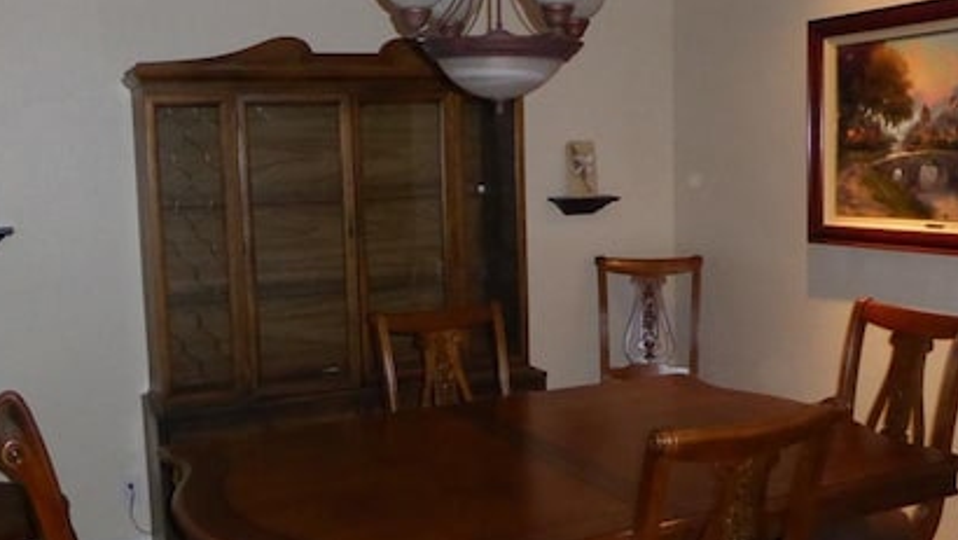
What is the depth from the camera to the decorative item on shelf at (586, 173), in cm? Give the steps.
Edges: (583, 139), (583, 216)
Physical span parallel to the image plane ≈ 31.8 cm
Span in pixels = 216 - 139 = 77 px
Focal length ≈ 1050 px
Depth = focal length × physical span / span in pixels = 1050 × 31.8 / 77 = 433.6 cm
